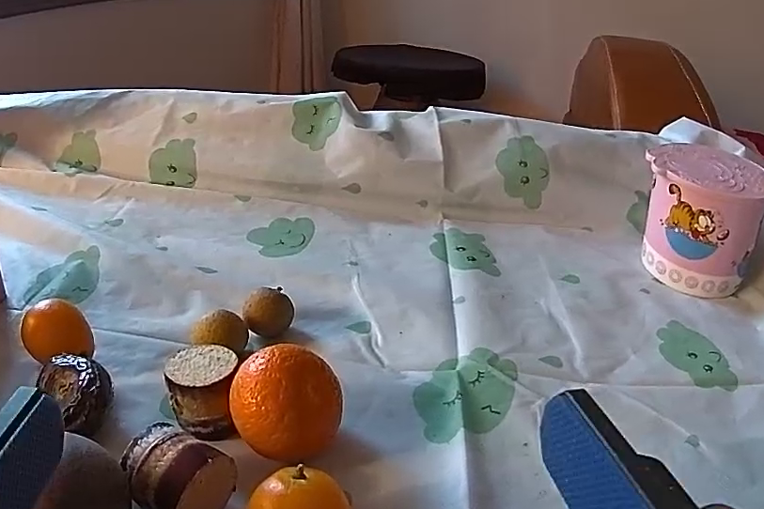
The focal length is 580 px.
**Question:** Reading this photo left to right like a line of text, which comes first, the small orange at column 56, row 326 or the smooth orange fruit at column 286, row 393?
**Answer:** The small orange

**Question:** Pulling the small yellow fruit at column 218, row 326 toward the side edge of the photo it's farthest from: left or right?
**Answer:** Right

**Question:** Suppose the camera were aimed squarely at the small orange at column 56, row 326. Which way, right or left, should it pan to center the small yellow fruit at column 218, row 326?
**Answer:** Right

